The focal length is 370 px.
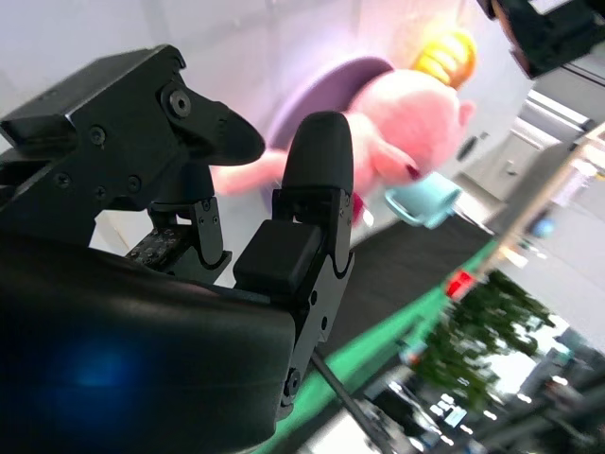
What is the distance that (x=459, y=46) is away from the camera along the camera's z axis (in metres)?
0.400

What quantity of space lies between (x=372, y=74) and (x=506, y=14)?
0.132m

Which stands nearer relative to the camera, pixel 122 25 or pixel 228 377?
pixel 228 377

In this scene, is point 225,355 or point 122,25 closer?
point 225,355

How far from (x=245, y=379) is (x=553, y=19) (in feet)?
0.952

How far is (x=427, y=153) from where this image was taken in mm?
319

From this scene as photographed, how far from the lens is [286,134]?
0.347m

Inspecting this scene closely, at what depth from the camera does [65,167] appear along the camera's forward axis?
6.5 centimetres

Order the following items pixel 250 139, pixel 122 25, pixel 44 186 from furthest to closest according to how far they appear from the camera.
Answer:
pixel 122 25
pixel 250 139
pixel 44 186

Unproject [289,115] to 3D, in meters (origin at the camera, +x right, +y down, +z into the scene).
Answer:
(-0.014, -0.102, 0.334)

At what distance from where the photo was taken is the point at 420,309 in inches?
42.32

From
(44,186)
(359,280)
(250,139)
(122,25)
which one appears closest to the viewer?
(44,186)

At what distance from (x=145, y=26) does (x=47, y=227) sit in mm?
202

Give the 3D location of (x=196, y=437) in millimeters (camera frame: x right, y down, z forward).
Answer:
(-20, 38, 68)

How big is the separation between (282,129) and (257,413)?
0.288m

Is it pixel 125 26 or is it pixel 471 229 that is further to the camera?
pixel 471 229

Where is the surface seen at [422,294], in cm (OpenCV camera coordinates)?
(31.7, 17.5, 100.9)

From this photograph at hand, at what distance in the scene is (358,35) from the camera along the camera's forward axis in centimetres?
34.9

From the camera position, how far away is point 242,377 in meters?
0.076

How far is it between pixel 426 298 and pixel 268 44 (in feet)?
2.929

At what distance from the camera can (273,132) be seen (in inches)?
13.25

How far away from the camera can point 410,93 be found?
314mm
